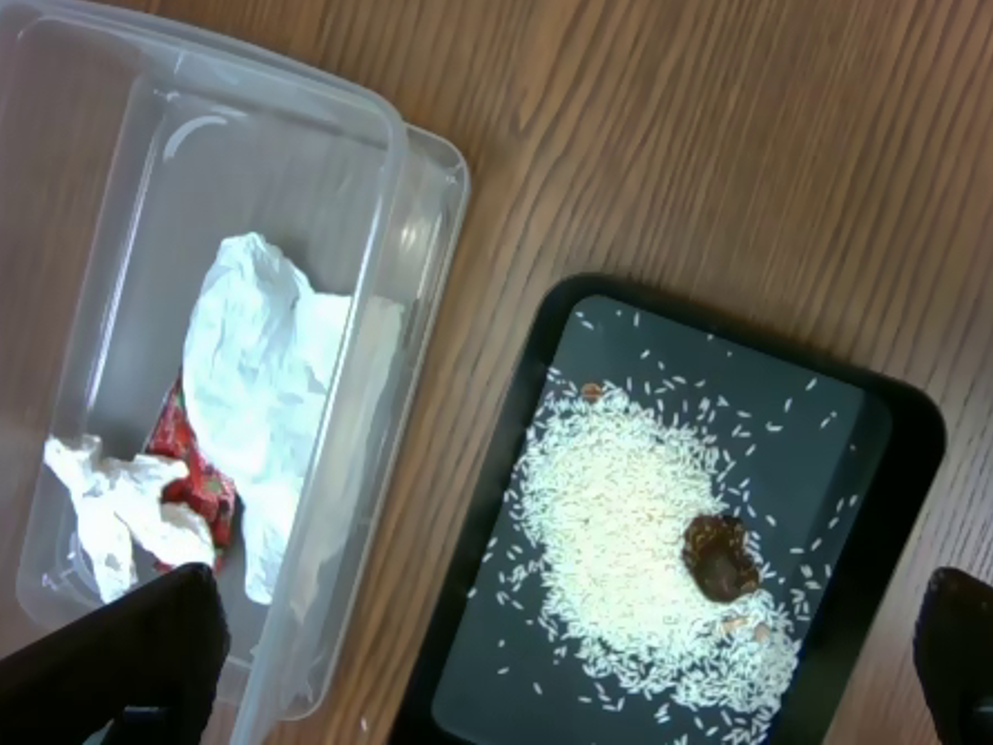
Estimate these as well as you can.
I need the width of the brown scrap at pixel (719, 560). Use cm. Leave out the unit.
2.9
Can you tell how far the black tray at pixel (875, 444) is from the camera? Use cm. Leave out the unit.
35.4
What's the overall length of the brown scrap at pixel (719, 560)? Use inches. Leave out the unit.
1.8
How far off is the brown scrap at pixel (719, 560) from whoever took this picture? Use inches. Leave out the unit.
14.2
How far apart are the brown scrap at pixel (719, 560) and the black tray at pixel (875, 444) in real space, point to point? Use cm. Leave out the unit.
9.6
